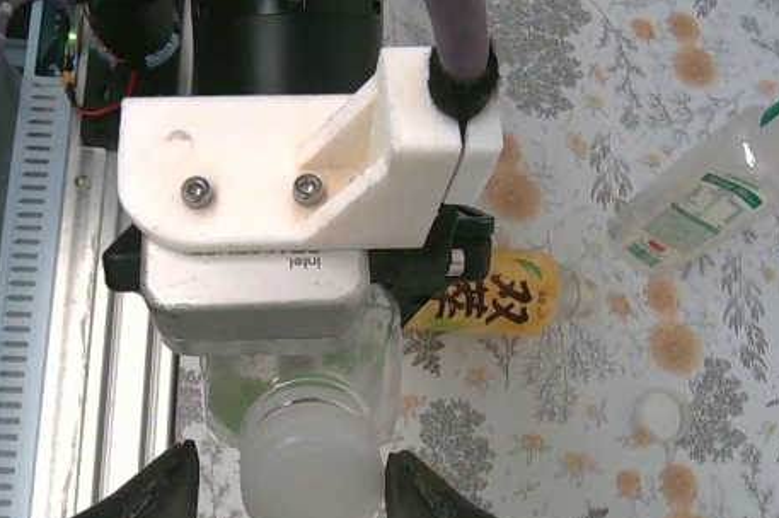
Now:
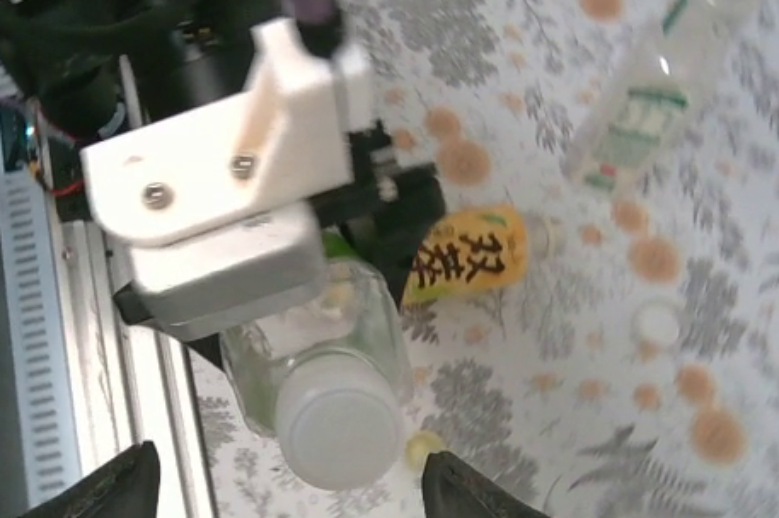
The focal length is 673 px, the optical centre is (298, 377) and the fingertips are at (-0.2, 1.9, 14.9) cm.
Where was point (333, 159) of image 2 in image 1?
[415, 225]
